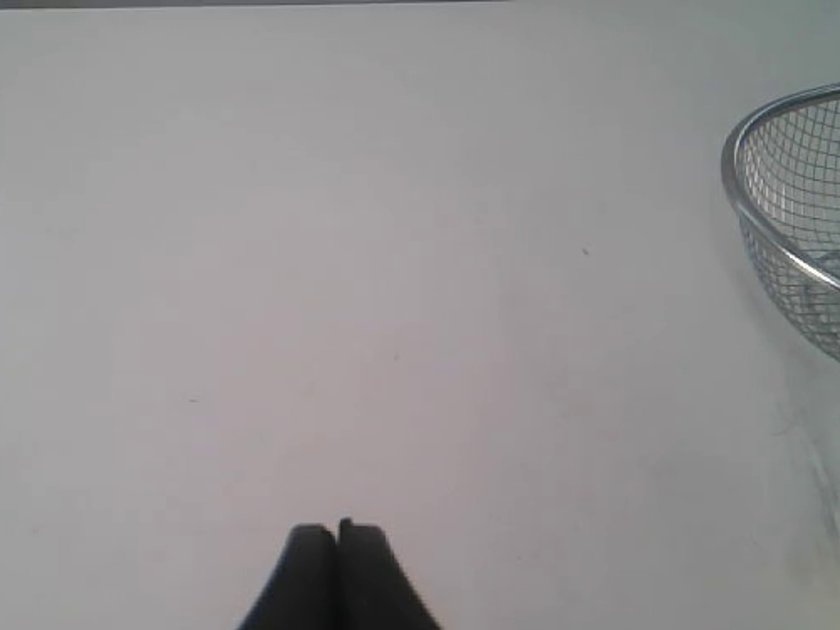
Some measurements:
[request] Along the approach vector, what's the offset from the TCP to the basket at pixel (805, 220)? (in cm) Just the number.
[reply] 30.7
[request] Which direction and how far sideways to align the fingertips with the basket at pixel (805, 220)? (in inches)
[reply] 9.2 to the right
